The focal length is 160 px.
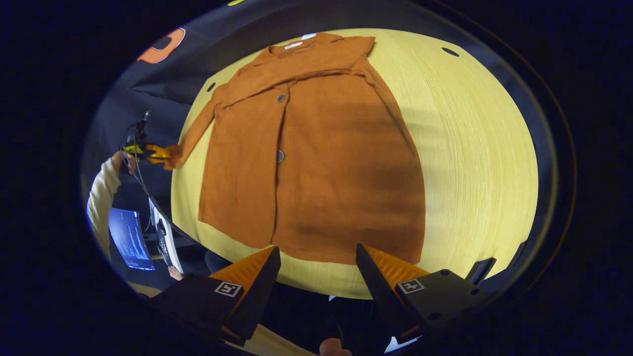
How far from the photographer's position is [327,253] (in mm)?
209

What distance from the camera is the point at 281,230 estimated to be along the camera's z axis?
0.237m

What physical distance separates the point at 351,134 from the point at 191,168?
0.475 m

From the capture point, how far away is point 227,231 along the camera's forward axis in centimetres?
28.5

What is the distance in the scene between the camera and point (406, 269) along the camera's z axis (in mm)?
85

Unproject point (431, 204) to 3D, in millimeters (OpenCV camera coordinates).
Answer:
(153, 34, 171)

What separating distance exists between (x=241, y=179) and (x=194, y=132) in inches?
13.37

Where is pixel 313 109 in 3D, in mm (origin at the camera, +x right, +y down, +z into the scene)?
(-7, -138, 239)

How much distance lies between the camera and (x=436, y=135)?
0.570ft

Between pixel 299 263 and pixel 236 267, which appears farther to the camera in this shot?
pixel 299 263

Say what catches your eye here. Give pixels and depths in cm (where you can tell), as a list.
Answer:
- lit screen [127,238]
- orange button-front garment [336,173]: 21.7 cm
- round wooden table [474,163]

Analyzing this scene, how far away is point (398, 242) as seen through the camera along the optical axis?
0.177 meters

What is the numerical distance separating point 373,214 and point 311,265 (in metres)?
0.134

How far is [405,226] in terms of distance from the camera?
0.580 feet

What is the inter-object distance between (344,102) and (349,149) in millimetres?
93

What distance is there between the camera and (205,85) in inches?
18.40

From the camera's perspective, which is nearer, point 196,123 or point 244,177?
point 244,177

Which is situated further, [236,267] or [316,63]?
[316,63]
